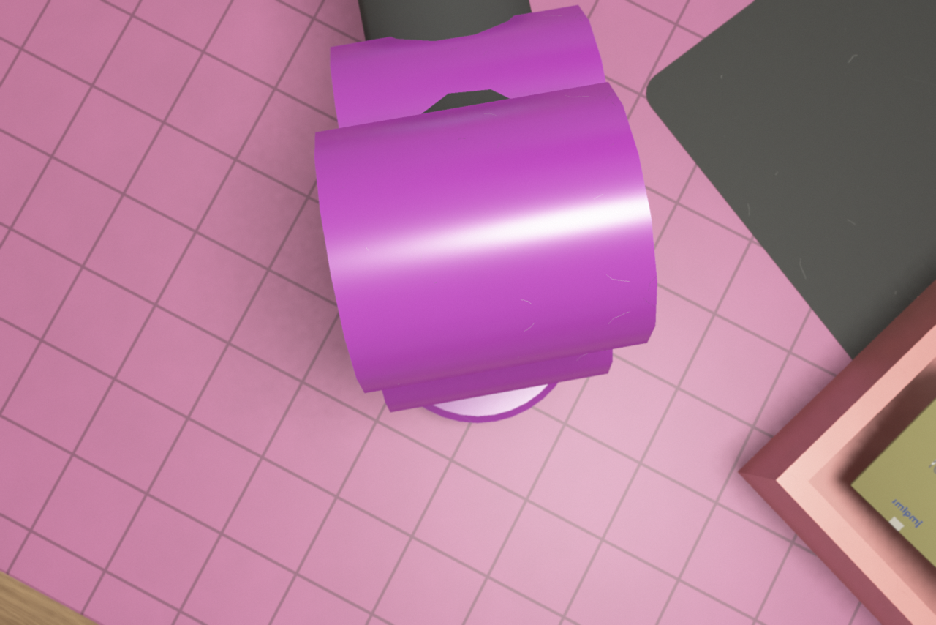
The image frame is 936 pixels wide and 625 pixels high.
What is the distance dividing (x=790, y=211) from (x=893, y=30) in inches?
5.15

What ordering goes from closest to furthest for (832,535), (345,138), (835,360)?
(345,138) < (832,535) < (835,360)

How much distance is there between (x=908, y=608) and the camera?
0.518m

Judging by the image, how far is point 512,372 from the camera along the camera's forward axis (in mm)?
414

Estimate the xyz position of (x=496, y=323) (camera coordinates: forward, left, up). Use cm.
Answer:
(30.7, -0.8, -0.3)

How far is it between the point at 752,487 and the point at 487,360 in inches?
12.88

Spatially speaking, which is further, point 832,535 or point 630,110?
point 630,110

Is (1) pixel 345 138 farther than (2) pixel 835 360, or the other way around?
(2) pixel 835 360

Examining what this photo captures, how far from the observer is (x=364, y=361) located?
12.25 inches

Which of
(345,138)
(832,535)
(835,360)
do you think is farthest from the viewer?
(835,360)

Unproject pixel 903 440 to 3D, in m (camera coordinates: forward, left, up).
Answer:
(0.549, -0.233, -0.068)

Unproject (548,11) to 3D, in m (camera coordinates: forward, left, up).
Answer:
(0.382, -0.030, 0.112)

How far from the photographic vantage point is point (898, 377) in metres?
0.530

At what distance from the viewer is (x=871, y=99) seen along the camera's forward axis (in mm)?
621

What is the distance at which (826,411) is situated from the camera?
1.827 feet

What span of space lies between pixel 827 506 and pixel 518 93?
0.293 meters

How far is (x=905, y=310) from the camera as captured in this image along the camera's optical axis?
1.985 ft

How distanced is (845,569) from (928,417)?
0.092m

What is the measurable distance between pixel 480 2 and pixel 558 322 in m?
0.136

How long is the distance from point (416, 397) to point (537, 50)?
0.477 ft

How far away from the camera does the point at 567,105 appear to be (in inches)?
12.35

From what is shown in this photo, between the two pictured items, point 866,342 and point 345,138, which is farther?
point 866,342

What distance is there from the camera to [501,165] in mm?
300
